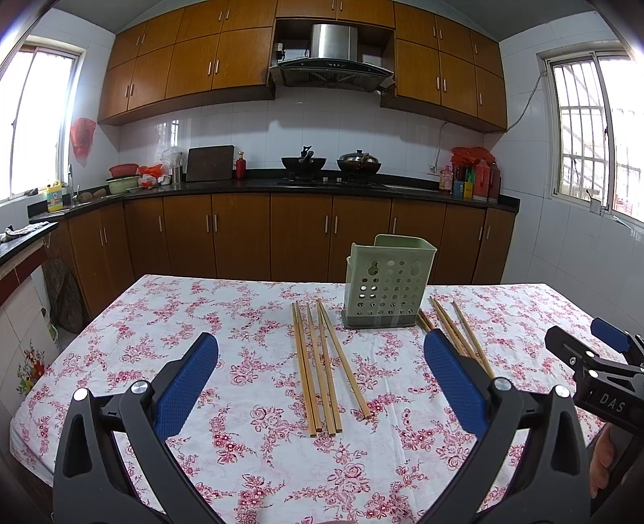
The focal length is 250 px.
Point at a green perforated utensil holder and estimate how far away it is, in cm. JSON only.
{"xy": [387, 273], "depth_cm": 36.3}
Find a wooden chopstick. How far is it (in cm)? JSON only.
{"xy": [329, 326], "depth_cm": 39.3}
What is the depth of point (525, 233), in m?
1.486
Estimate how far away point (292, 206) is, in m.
1.480
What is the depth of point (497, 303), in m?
0.483
